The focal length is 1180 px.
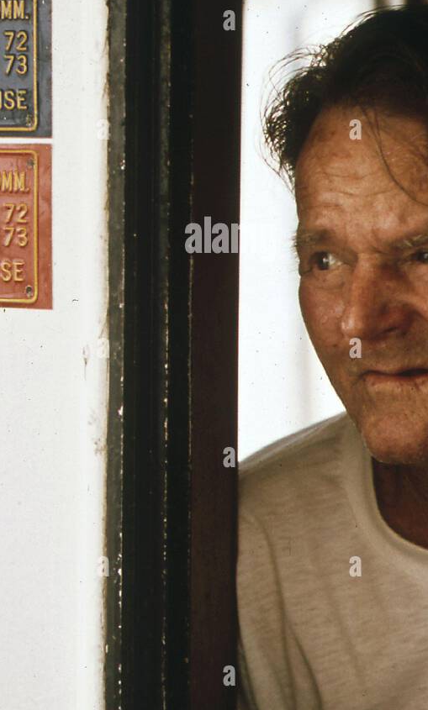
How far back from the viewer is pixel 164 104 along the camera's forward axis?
197cm

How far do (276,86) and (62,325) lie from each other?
600mm

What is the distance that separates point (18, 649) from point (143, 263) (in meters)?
0.72

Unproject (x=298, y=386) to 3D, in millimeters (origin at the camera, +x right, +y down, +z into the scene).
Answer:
(160, 59, 2239)

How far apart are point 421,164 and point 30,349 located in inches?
29.8

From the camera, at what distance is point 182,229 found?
2044 millimetres

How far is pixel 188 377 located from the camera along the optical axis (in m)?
2.09

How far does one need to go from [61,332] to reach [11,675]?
62 centimetres

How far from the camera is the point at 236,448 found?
88.7 inches

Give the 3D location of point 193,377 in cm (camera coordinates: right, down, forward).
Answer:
(-4, 4, 212)

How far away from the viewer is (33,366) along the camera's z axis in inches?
81.0

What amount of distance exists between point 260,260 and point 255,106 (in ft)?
0.95

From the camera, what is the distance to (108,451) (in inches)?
79.2

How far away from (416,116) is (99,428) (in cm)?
78

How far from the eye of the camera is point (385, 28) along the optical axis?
6.94ft

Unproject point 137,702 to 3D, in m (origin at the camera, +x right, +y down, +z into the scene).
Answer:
(-0.13, 0.60, 2.08)

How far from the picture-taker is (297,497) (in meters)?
2.29

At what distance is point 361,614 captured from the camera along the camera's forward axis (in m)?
2.21
